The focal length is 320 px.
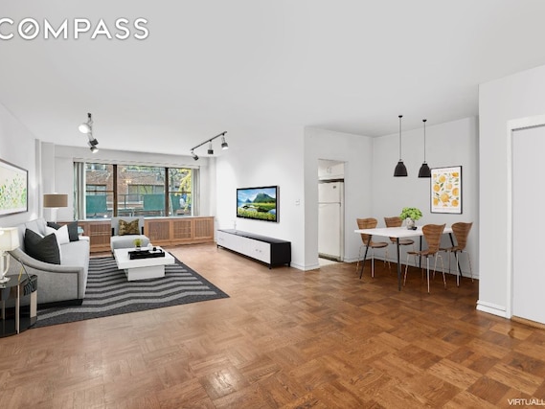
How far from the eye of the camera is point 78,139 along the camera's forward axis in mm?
6988

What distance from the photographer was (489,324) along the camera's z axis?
130 inches

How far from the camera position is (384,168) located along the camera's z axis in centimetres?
658

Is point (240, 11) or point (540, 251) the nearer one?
point (240, 11)

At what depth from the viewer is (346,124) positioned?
558cm

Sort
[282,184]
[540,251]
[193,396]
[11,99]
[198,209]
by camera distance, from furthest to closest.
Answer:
[198,209], [282,184], [11,99], [540,251], [193,396]

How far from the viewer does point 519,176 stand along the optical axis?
3.39 meters

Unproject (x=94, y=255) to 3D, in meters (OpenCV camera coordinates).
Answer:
(-4.15, 1.19, 7.66)

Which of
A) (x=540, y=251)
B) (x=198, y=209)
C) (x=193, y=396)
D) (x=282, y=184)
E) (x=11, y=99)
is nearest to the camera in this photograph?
(x=193, y=396)

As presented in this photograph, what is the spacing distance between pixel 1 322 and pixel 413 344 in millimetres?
4109

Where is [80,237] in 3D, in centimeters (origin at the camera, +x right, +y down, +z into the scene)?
(-417, 71, 717)

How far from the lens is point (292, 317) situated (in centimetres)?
355

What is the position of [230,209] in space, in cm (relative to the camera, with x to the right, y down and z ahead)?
(-113, 13, 878)

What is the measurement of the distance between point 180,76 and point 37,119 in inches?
131

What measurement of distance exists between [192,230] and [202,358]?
689 centimetres

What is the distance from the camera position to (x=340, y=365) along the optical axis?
2521 millimetres

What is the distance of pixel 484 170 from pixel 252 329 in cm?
313

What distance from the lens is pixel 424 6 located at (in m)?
2.14

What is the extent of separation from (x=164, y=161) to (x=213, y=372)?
24.8 ft

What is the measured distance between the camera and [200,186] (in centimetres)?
978

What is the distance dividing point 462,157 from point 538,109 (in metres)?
2.17

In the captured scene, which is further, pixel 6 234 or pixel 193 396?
pixel 6 234

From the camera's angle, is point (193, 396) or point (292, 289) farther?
point (292, 289)
